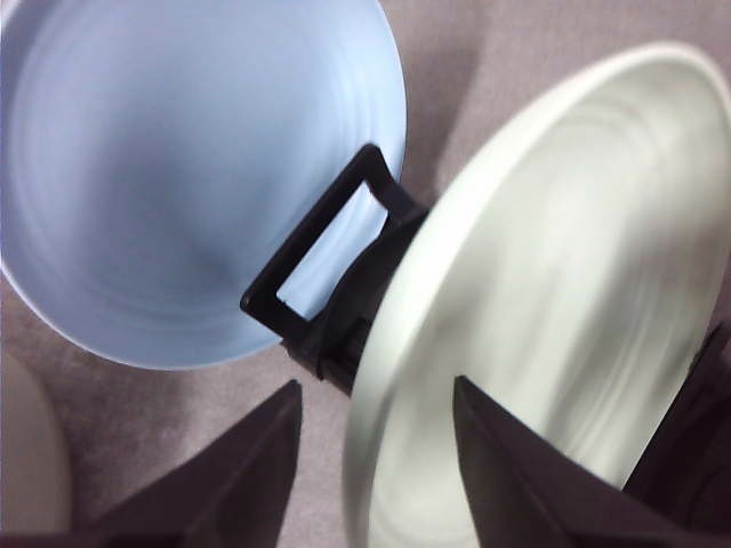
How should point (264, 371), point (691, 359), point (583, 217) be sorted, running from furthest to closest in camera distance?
point (264, 371), point (691, 359), point (583, 217)

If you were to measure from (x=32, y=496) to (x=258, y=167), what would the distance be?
7.69 inches

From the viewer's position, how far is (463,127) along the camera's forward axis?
0.341 meters

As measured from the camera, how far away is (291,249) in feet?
0.814

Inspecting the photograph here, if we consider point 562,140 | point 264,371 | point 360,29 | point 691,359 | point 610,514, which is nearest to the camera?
point 610,514

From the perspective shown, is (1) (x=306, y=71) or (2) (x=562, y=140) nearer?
(2) (x=562, y=140)

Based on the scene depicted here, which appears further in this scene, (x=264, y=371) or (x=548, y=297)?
(x=264, y=371)

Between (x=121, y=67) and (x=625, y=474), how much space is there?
0.857 ft

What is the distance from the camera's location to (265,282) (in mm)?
244

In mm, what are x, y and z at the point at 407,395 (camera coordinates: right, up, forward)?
(9, -34, 141)

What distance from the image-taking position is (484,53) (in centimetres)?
36.1

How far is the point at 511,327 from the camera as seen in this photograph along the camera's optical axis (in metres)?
0.186

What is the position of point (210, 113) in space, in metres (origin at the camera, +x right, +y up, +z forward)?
(-0.074, 0.072, 0.233)

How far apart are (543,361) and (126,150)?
190mm

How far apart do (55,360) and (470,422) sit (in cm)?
33.3

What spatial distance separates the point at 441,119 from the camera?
348 millimetres

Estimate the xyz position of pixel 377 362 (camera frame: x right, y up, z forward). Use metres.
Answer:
(0.000, -0.019, 0.111)

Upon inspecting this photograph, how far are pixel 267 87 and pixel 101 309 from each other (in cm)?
12.5

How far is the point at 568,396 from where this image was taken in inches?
8.71

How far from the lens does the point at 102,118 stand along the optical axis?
0.202 metres

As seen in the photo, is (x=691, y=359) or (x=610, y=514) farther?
(x=691, y=359)

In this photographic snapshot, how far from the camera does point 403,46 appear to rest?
380mm

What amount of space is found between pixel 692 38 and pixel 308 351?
0.310 meters
